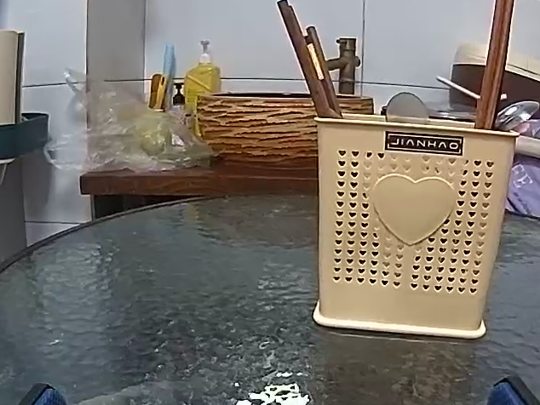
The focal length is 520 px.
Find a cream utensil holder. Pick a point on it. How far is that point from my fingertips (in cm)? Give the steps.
Where the fingertips would meet: at (278, 370), depth ≈ 13.1 cm
Cream utensil holder: at (412, 227), depth ≈ 35.8 cm
Forward = object depth − fingertip depth = 35.8 − 13.1 = 22.7 cm
Right of the fingertips ≈ 9.3 cm
Down from the fingertips ≈ -3.9 cm
Straight-line distance = √(forward² + right² + down²) = √(22.7² + 9.3² + (-3.9)²) = 24.8 cm
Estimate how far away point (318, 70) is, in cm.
34.2
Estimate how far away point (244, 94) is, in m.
1.27
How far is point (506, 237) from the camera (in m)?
0.64
